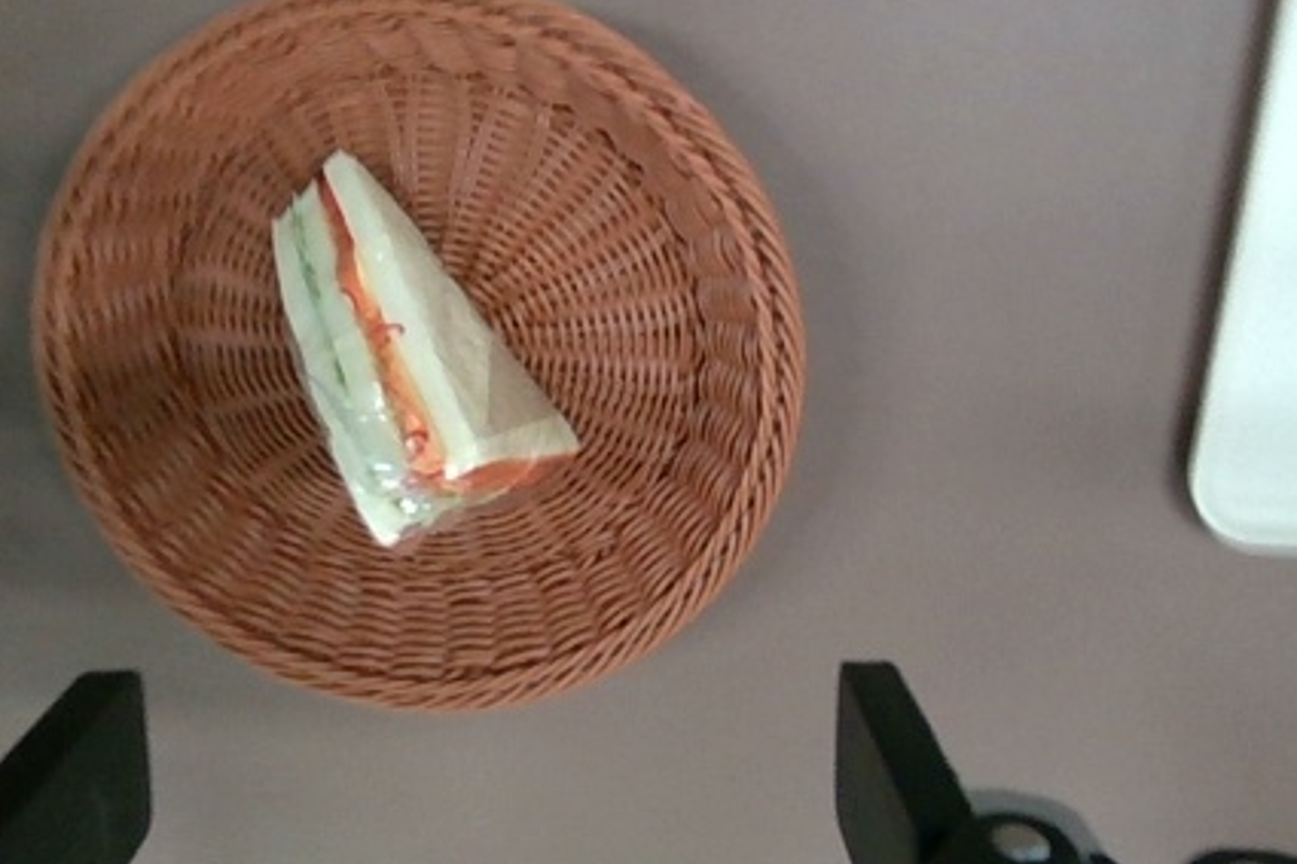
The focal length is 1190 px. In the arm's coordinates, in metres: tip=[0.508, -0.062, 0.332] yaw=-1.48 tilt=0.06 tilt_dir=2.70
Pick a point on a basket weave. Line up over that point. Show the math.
Basket weave: at (572, 184)
Where the gripper would land: (635, 249)
Offset right in the picture ≈ -0.025 m
Offset up in the picture ≈ 0.027 m
Picture right, in the arm's axes = (cos(yaw), sin(yaw)) = (cos(-1.48), sin(-1.48)) = (0.091, -0.996)
Picture up, in the arm's axes = (-sin(yaw), cos(yaw)) = (0.996, 0.091)
Move = offset right × picture right + offset up × picture up = -0.025 × (0.091, -0.996) + 0.027 × (0.996, 0.091) = (0.025, 0.027) m
Target = tip + move = (0.508, -0.062) + (0.025, 0.027) = (0.533, -0.035) m
Distance to move = √(0.025² + 0.027²) = 0.037 m
Lined up to begin with (within 0.02 m)? 0.037 ≥ 0.02, so no
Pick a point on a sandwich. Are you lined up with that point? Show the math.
Sandwich: at (437, 425)
Where the gripper would land: (635, 249)
Offset right in the picture ≈ -0.062 m
Offset up in the picture ≈ -0.040 m
Picture right, in the arm's axes = (cos(yaw), sin(yaw)) = (cos(-1.48), sin(-1.48)) = (0.091, -0.996)
Picture up, in the arm's axes = (-sin(yaw), cos(yaw)) = (0.996, 0.091)
Move = offset right × picture right + offset up × picture up = -0.062 × (0.091, -0.996) + (-0.040) × (0.996, 0.091) = (-0.045, 0.058) m
Target = tip + move = (0.508, -0.062) + (-0.045, 0.058) = (0.463, -0.004) m
Distance to move = √((-0.045)² + 0.058²) = 0.073 m
Lined up (within 0.02 m)? 0.073 ≥ 0.02, so no
